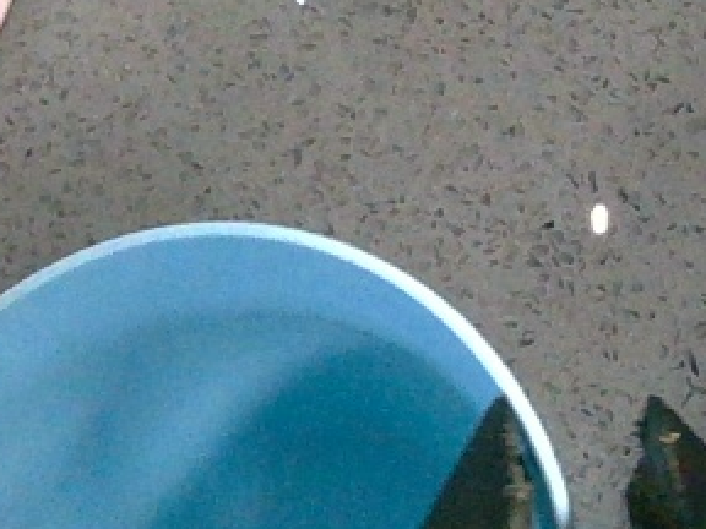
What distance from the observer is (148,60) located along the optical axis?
8.62 inches

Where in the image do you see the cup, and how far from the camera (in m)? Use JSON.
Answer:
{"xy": [128, 510], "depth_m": 0.155}

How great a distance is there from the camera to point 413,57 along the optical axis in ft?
0.67

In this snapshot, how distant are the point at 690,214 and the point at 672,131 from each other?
17 mm

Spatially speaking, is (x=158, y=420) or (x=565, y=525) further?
(x=158, y=420)

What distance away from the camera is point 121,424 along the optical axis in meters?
0.15

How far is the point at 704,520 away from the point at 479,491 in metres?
0.02

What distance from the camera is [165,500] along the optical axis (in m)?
0.16

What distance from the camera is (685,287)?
17.9 centimetres

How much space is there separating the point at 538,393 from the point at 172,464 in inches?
2.65

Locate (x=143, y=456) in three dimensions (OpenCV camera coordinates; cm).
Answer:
(-3.1, 2.9, 15.3)

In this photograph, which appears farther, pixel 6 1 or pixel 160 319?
pixel 6 1

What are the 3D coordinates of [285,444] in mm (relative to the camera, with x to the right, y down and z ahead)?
(-11, 30, 167)

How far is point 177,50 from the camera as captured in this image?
0.714 feet

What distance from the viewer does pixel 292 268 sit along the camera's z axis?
0.376ft

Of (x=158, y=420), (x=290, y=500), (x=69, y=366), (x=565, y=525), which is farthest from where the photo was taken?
(x=290, y=500)

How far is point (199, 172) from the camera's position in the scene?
0.21 meters
